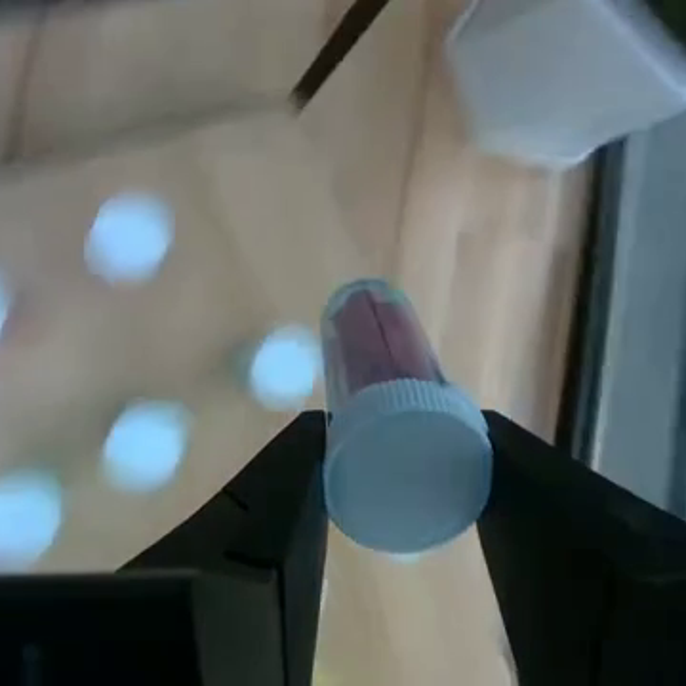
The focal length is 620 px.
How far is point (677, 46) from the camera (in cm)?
28.1
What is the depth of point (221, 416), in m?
0.285
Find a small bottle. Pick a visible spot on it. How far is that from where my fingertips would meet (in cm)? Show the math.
Where the fingertips would meet: at (412, 444), depth ≈ 10.9 cm
Small bottle: at (393, 429), depth ≈ 8.8 cm
Ahead = object depth - fingertip depth = 8.8 - 10.9 = -2.1 cm
Right of the fingertips ≈ -0.5 cm
Down from the fingertips ≈ -0.6 cm
Straight-line distance = √(ahead² + right² + down²) = √((-2.1)² + (-0.5)² + (-0.6)²) = 2.2 cm
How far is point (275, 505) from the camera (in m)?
0.070
